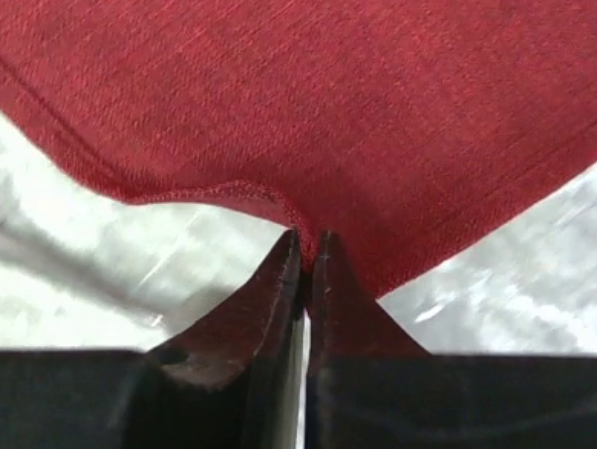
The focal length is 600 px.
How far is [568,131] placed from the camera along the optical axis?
172mm

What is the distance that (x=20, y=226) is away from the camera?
0.169m

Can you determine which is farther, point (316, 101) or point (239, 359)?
point (316, 101)

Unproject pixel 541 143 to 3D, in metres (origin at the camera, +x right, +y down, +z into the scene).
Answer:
(0.072, -0.024, 0.173)

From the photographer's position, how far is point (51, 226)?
0.170 m

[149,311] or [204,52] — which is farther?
[149,311]

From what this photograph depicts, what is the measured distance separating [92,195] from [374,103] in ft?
0.265

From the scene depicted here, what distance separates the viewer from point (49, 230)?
0.170 meters

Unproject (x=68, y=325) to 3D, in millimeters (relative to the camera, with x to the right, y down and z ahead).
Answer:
(-68, 30, 185)

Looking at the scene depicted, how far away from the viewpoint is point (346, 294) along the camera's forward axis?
0.101 meters

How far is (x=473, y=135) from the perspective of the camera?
16.9 centimetres

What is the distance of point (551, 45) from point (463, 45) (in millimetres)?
26

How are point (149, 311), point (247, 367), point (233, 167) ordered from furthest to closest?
point (149, 311), point (233, 167), point (247, 367)

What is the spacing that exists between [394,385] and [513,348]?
0.643 feet

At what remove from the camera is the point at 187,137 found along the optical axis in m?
0.159

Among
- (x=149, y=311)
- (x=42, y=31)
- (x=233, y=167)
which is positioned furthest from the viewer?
(x=149, y=311)

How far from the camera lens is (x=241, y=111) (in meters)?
0.158

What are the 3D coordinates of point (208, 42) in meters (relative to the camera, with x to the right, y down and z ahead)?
(-0.023, -0.046, 0.149)

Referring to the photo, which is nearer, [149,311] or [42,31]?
[42,31]

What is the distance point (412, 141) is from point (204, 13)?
66 millimetres

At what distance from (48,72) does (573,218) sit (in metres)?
0.161

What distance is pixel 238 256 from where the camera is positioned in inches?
7.14

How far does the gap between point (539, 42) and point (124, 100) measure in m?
0.112
